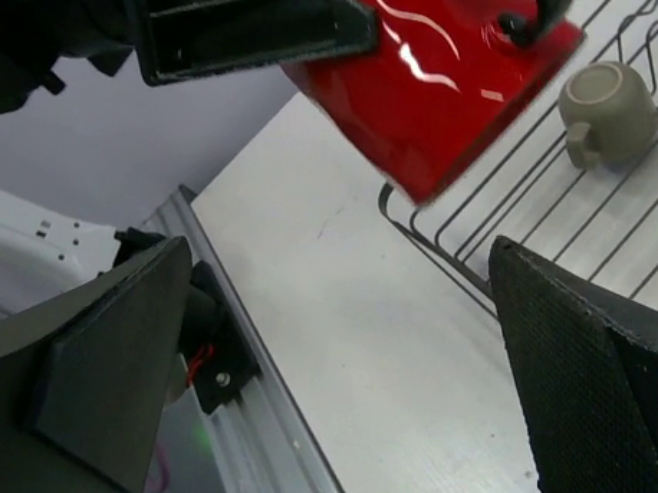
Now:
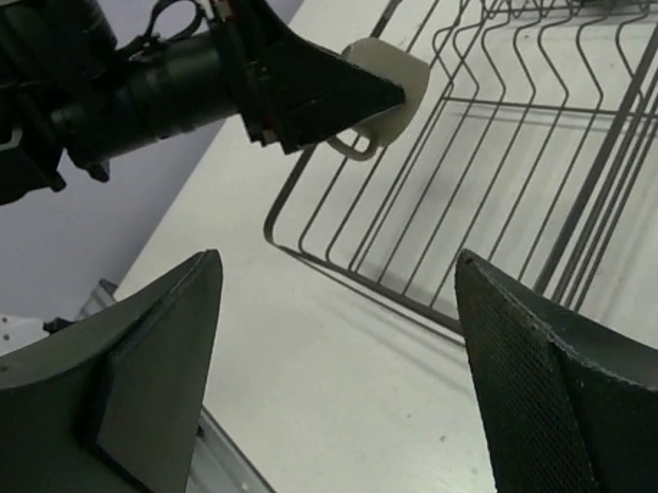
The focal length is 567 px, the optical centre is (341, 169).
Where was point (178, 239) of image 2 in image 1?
[267, 160]
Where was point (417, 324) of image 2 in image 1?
hidden
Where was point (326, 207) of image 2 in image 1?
hidden
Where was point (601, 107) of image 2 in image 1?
out of view
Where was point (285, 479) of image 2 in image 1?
[340, 453]
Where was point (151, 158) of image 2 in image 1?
[254, 75]
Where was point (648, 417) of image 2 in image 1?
on the gripper
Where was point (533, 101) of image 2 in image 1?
out of view
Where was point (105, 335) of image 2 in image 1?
on the gripper
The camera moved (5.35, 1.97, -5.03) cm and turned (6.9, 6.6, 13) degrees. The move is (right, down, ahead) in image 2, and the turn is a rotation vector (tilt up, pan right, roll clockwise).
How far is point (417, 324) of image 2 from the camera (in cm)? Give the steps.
Same point in image 1: hidden, so can't triangulate
Depth by eye ≈ 46.2 cm
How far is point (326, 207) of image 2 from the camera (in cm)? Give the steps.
Same point in image 1: hidden, so can't triangulate
Depth by eye ≈ 61.3 cm
